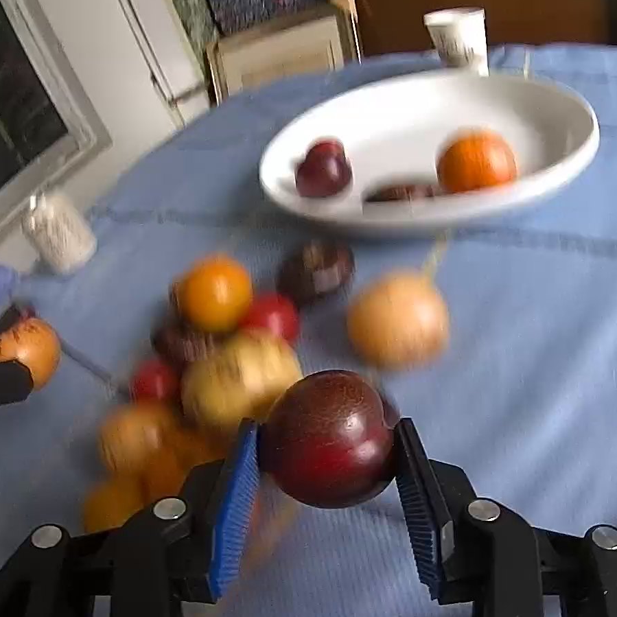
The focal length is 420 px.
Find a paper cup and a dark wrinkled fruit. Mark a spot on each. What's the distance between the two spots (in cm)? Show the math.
Paper cup: pixel (457, 33), depth ≈ 37.8 cm
Dark wrinkled fruit: pixel (320, 268), depth ≈ 22.5 cm
Offset across the image ≈ 33.2 cm
Depth offset = 37.8 - 22.5 = 15.3 cm
Total distance = √(offset across the image² + depth offset²) = √(33.2² + 15.3²) = 36.6 cm
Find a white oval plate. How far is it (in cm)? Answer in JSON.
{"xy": [392, 125], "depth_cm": 36.5}
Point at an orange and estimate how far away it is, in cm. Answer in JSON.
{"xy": [476, 160], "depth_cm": 21.5}
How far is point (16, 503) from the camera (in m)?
0.197
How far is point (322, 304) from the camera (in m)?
0.236
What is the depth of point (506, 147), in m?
0.219
